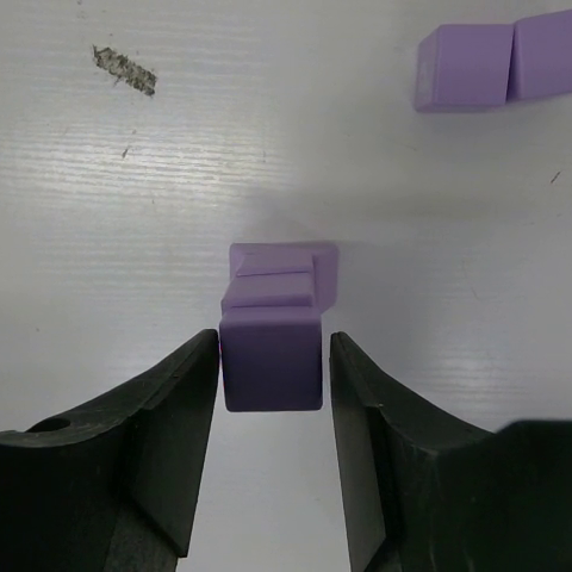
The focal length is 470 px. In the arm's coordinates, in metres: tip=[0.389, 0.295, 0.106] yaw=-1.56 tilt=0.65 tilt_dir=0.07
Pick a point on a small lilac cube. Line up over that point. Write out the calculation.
Small lilac cube: pixel (271, 344)
Spot straight below the gripper: (272, 342)
Gap right in the image: about 0.001 m
Gap up in the image: about 0.004 m
Image right, in the arm's axes = (cos(yaw), sin(yaw)) = (cos(-1.56), sin(-1.56)) = (0.011, -1.000)
Image up, in the arm's axes = (-sin(yaw), cos(yaw)) = (1.000, 0.011)
Move = gap right * image right + gap up * image up = 0.001 * (0.011, -1.000) + 0.004 * (1.000, 0.011) = (0.004, -0.001) m
Goal = tip + move = (0.389, 0.295) + (0.004, -0.001) = (0.393, 0.294) m
Length of the move = sqrt(0.004^2 + (-0.001)^2) = 0.004 m
Lined up already (within 0.02 m)? 0.004 < 0.02, so yes
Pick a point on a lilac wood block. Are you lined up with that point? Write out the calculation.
Lilac wood block: pixel (268, 291)
Spot straight below the gripper: (272, 342)
Gap right in the image: about -0.002 m
Gap up in the image: about 0.016 m
Image right, in the arm's axes = (cos(yaw), sin(yaw)) = (cos(-1.56), sin(-1.56)) = (0.011, -1.000)
Image up, in the arm's axes = (-sin(yaw), cos(yaw)) = (1.000, 0.011)
Move = gap right * image right + gap up * image up = -0.002 * (0.011, -1.000) + 0.016 * (1.000, 0.011) = (0.016, 0.002) m
Goal = tip + move = (0.389, 0.295) + (0.016, 0.002) = (0.405, 0.297) m
Length of the move = sqrt(0.016^2 + 0.002^2) = 0.016 m
Lined up (within 0.02 m)? 0.016 < 0.02, so yes
